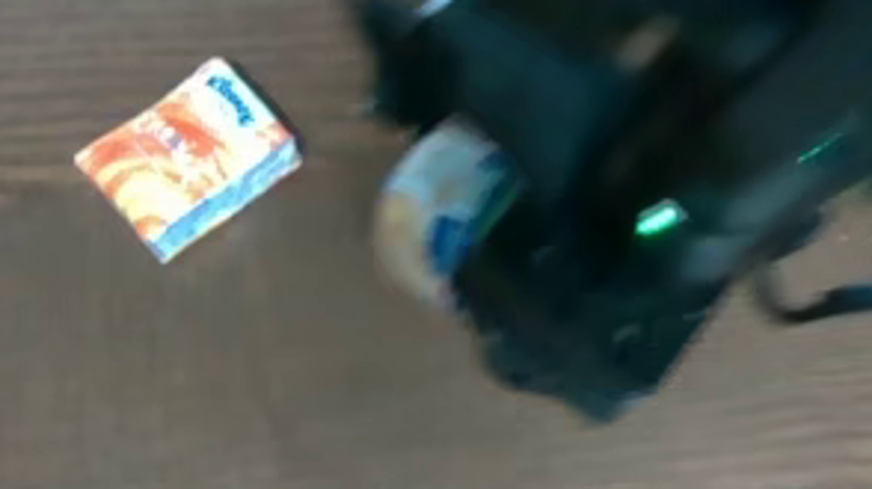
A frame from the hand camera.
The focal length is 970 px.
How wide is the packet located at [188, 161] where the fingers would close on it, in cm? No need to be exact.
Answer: 7 cm
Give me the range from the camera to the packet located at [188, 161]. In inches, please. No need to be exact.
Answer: 15 in
